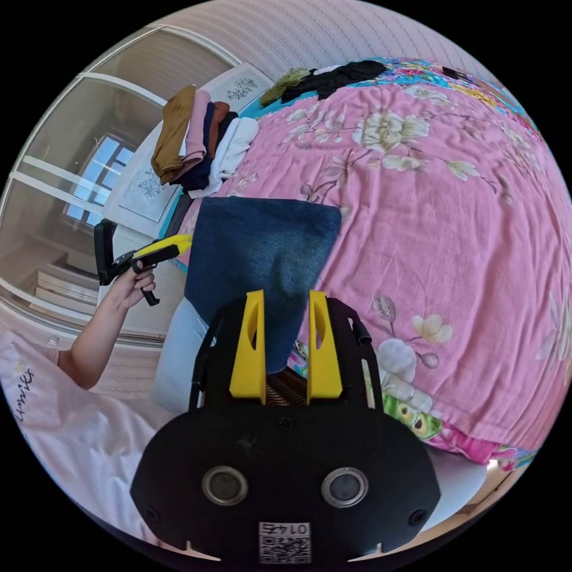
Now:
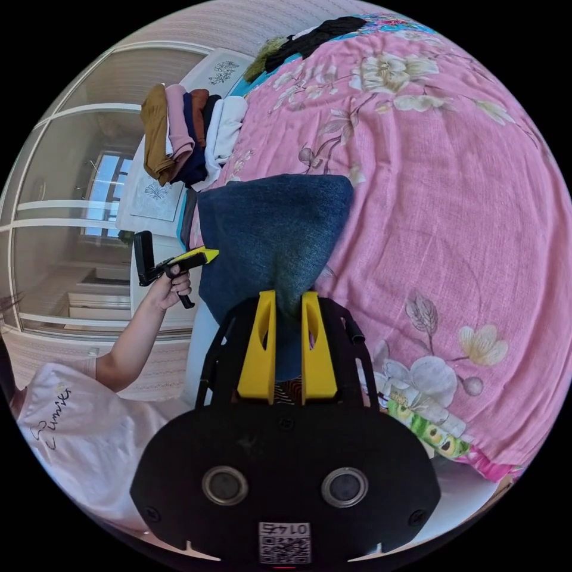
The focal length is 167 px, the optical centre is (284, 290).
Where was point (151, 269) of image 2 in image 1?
moved
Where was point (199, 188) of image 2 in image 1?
[196, 195]
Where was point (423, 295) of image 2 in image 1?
[385, 295]
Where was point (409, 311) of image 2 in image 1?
[374, 306]
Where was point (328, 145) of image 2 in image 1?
[326, 186]
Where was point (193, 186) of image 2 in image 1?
[190, 192]
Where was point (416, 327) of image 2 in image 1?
[380, 317]
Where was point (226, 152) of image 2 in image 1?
[230, 168]
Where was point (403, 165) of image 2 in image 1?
[378, 209]
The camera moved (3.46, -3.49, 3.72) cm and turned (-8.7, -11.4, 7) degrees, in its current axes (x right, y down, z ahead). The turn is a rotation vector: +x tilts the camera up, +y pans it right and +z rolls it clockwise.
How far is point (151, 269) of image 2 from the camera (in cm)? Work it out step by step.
Same point in image 1: it moved, so can't triangulate
Estimated depth ~ 28.2 cm
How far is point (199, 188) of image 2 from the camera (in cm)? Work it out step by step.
Same point in image 1: (196, 195)
Lens distortion: too large to triangulate
Estimated depth ~ 57.1 cm
